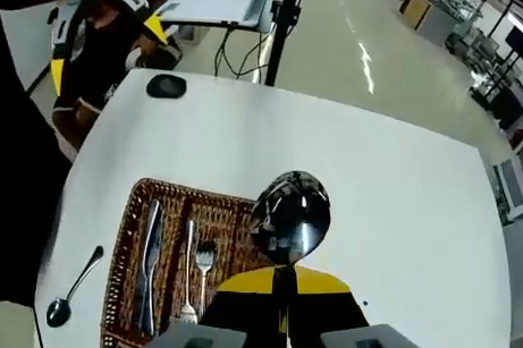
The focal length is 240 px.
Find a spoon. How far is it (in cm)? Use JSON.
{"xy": [290, 217], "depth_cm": 12.5}
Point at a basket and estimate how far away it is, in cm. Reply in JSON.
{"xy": [117, 282], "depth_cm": 26.2}
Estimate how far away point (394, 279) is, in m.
0.379
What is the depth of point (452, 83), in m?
2.939
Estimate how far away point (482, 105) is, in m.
2.911
